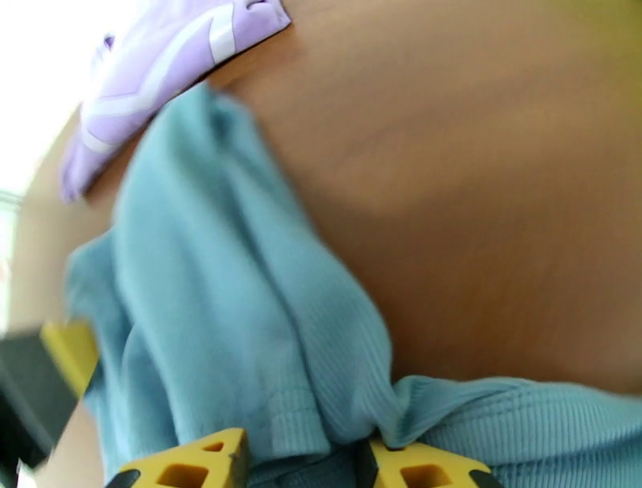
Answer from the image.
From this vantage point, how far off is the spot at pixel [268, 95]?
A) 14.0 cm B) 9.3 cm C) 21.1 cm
A

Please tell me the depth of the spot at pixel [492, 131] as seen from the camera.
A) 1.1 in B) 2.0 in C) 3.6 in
C

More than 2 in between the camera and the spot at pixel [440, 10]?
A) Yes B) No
A

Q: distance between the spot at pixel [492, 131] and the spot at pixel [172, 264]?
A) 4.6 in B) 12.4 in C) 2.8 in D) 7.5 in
A

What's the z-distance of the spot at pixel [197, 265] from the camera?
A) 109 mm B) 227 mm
A

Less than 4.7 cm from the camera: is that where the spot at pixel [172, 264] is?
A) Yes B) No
B

